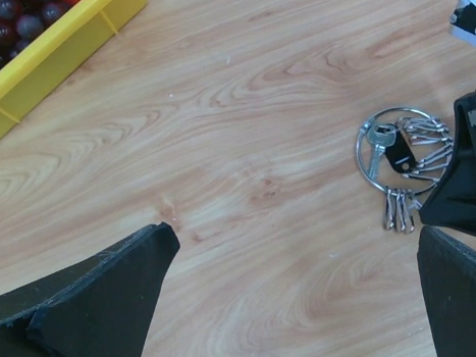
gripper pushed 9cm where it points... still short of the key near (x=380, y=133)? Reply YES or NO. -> YES
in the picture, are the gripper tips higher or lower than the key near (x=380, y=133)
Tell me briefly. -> In the picture, the gripper tips appear lower than the key near (x=380, y=133).
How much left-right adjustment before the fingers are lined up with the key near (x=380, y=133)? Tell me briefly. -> To be in line with the key near (x=380, y=133), the fingertips should slide 78mm right.
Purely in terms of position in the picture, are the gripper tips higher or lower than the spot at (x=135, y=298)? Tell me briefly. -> In the picture, the gripper tips appear higher than the spot at (x=135, y=298).
